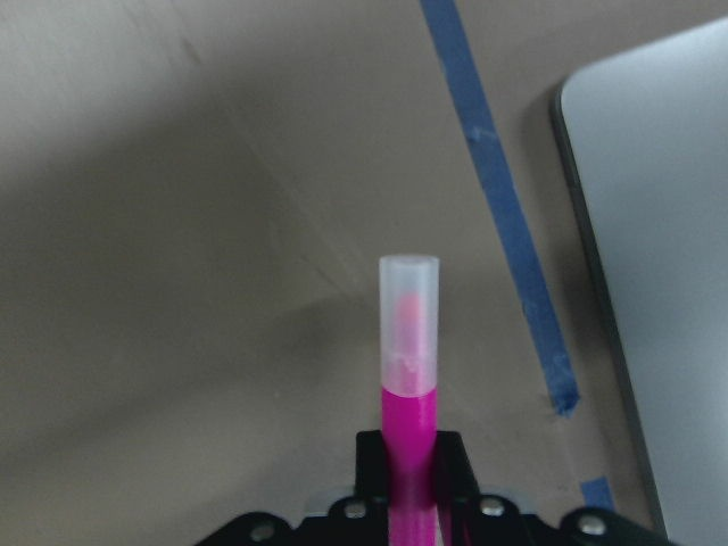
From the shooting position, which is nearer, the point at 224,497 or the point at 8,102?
the point at 8,102

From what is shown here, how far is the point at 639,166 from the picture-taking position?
16.3 cm

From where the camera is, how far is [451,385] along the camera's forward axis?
18.2 centimetres

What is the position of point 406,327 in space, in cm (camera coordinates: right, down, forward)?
(0.9, 1.5, 14.1)

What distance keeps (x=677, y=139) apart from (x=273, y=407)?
154mm

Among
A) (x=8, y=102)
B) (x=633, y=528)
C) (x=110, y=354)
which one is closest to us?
(x=633, y=528)

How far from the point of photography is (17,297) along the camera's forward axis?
16.3 centimetres

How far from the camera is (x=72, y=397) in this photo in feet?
0.569

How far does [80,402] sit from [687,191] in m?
0.206

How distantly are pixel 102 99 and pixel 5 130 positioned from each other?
2.9 centimetres

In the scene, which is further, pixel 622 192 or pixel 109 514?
pixel 109 514

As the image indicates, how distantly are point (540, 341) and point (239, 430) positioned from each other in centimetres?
10.6

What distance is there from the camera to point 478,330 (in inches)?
6.96

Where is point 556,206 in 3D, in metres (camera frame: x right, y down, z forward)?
(0.057, -0.020, 0.166)

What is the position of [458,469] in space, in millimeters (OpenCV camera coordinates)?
(21, 48, 129)

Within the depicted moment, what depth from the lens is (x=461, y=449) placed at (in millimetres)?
140

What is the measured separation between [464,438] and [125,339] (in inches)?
4.67

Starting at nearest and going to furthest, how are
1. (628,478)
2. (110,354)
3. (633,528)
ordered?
1. (633,528)
2. (110,354)
3. (628,478)

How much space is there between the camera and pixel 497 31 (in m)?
0.152

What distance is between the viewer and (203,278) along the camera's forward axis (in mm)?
166

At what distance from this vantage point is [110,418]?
17.6 centimetres

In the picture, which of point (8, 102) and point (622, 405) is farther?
point (622, 405)

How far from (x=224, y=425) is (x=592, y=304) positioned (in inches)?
5.10
